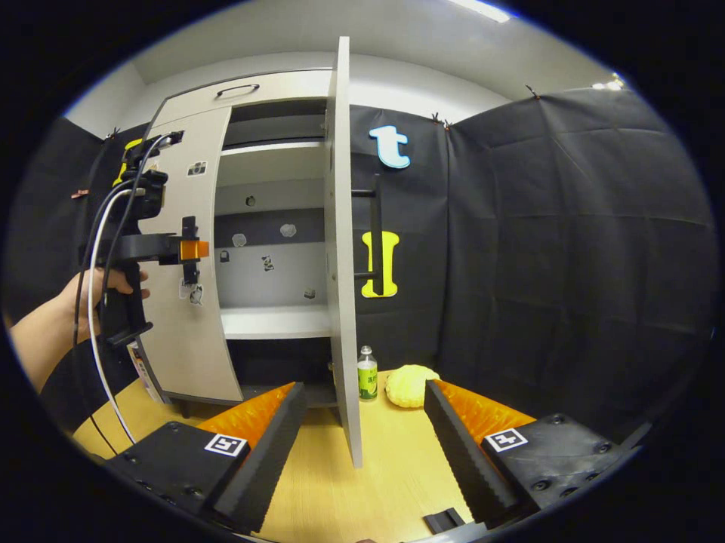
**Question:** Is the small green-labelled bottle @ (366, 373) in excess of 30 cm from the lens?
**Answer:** Yes.

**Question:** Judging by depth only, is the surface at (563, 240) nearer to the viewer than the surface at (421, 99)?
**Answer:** Yes.

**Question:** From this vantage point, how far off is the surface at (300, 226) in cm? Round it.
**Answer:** 75 cm.

